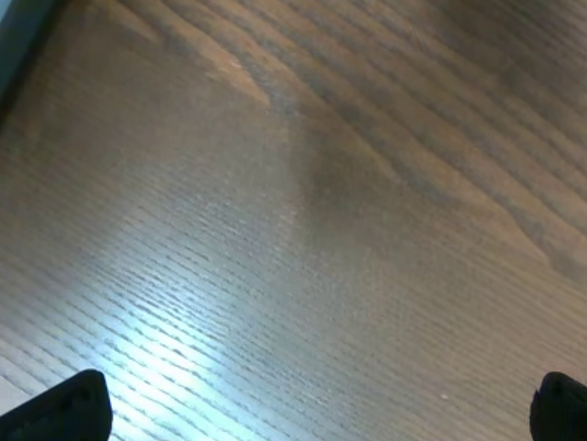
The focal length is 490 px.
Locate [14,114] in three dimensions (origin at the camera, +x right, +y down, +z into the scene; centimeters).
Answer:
(-13.3, -5.1, 24.1)

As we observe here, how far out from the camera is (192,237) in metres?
0.242

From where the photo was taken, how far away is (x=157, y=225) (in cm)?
24.2

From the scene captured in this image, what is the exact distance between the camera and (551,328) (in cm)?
24.2

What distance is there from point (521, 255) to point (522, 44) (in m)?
0.105

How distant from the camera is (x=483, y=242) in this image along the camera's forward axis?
241mm

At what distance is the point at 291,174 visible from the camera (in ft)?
0.790

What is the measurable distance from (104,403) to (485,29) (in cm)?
23.2

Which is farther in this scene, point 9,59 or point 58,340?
point 58,340

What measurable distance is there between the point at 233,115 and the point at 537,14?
159 millimetres

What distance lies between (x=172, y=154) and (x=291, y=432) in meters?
0.150

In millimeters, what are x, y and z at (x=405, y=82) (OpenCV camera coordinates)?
(55, -68, 239)

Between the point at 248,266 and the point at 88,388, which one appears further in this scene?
the point at 248,266

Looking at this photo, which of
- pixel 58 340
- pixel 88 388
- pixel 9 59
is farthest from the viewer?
pixel 58 340

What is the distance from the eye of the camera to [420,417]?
9.63 inches

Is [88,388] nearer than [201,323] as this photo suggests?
Yes

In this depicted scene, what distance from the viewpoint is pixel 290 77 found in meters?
0.239

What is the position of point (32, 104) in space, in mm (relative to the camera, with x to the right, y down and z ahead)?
(-125, -55, 240)

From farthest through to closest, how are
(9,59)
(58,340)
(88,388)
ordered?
(58,340) > (9,59) > (88,388)

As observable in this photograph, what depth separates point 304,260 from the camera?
0.242m

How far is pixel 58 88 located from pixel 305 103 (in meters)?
0.119

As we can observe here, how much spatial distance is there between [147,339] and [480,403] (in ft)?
0.562

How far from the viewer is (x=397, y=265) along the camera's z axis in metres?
0.242
